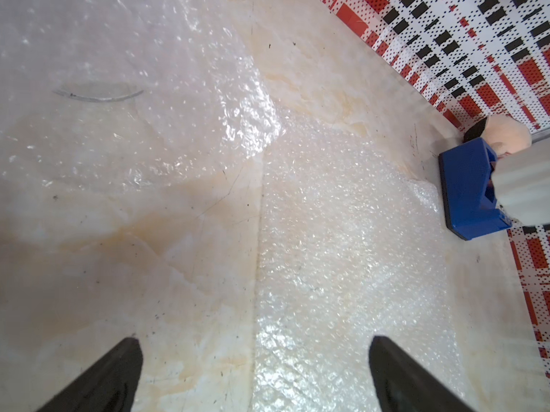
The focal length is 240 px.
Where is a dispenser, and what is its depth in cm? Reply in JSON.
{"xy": [465, 194], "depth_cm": 39.6}
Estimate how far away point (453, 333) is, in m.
0.321
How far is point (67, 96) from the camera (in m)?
0.156
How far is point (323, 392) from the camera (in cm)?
19.6
